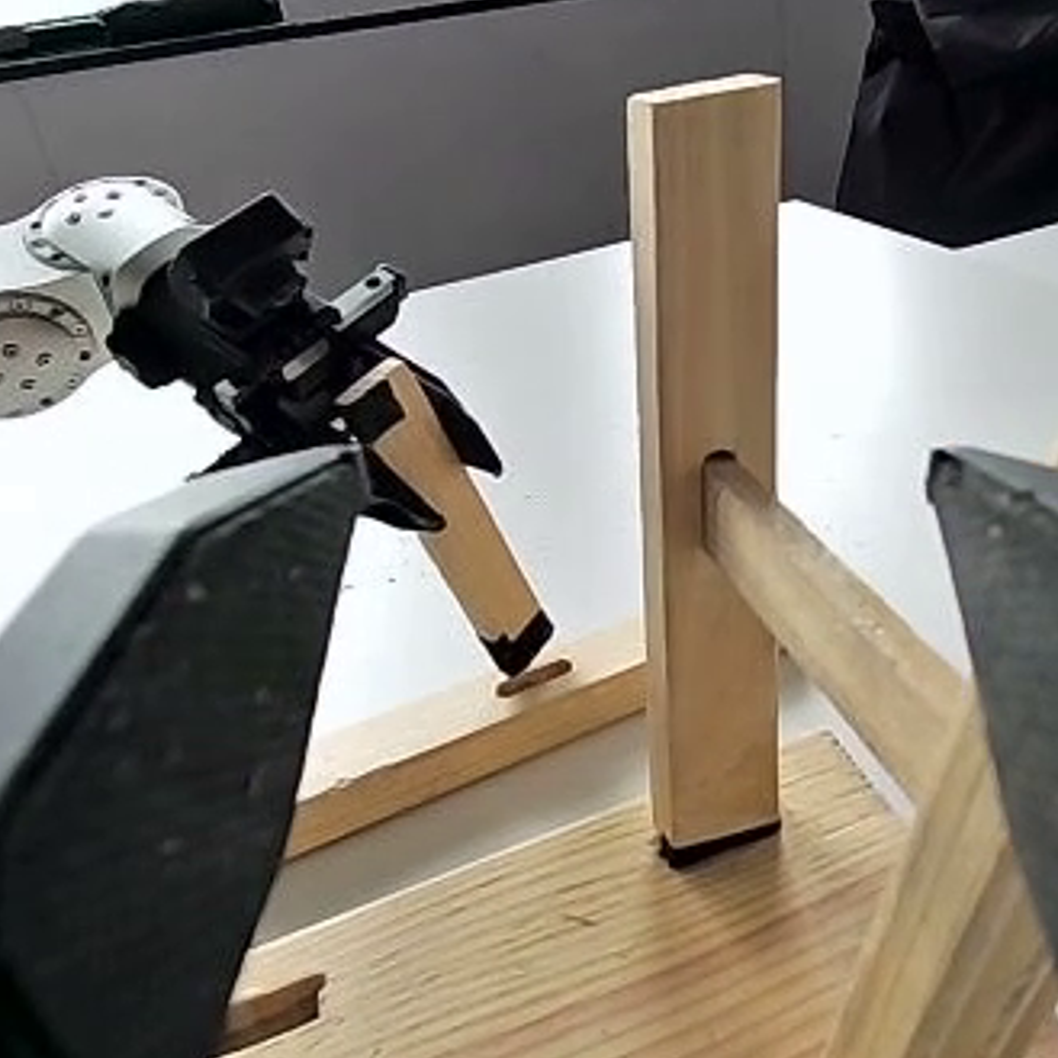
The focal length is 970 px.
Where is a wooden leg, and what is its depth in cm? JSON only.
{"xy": [709, 139], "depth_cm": 24.4}
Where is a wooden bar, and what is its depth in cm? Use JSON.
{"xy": [892, 686], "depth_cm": 19.4}
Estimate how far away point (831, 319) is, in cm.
70.0
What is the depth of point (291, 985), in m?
0.266
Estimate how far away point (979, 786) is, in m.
0.157
